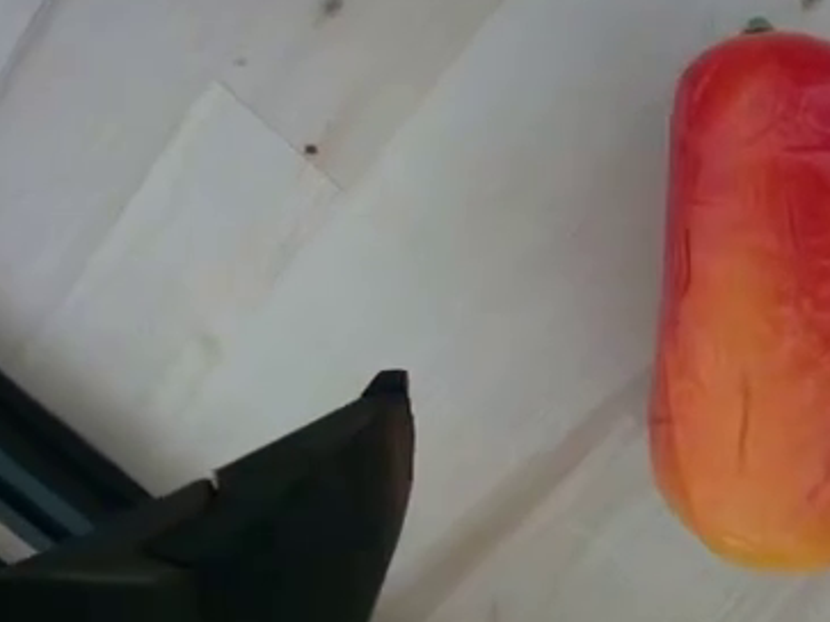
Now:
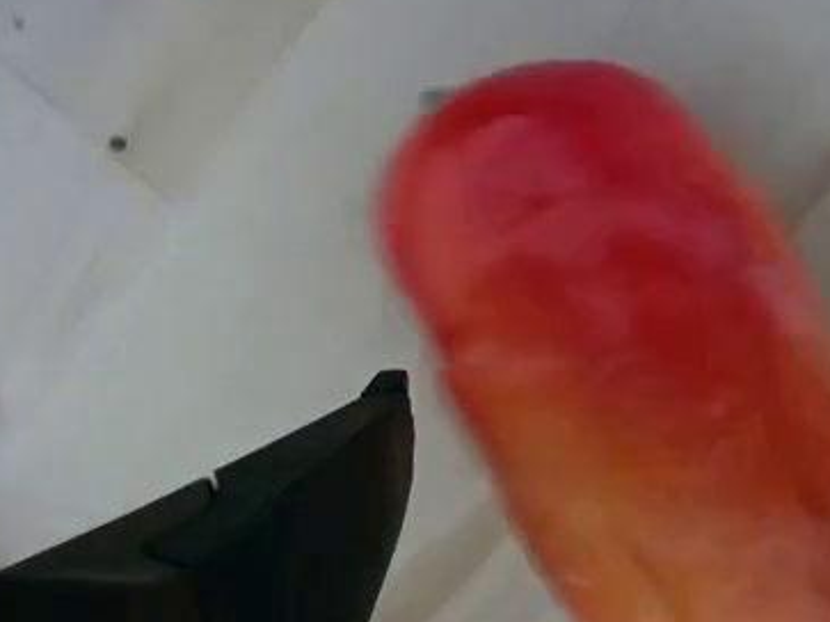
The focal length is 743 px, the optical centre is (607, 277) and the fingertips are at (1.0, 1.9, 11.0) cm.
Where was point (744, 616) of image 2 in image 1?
[777, 465]
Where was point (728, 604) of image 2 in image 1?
[773, 453]
